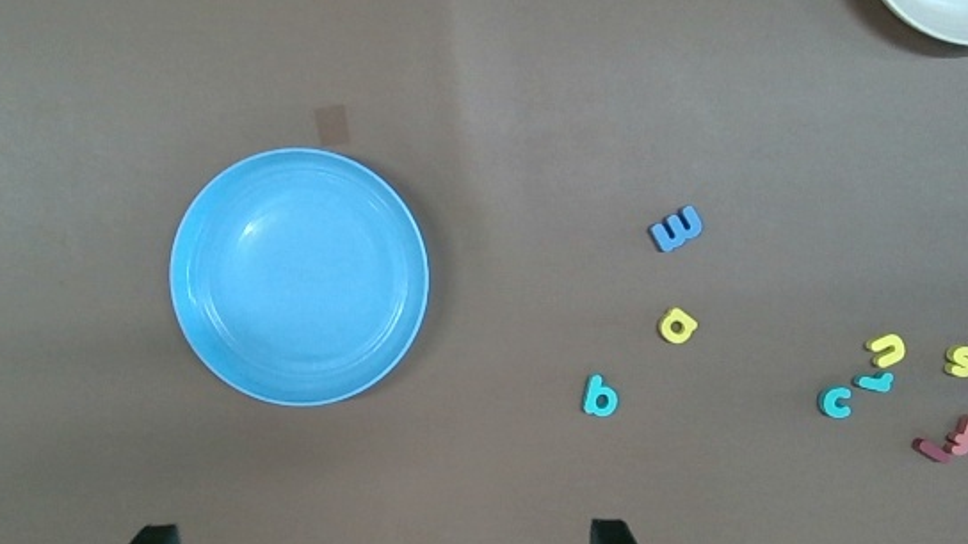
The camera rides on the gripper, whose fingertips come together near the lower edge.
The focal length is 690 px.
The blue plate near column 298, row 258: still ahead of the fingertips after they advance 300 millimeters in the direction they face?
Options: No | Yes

Yes

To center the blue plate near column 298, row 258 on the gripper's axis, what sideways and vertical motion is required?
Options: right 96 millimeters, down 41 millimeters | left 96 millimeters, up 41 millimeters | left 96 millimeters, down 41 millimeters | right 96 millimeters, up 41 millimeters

left 96 millimeters, up 41 millimeters

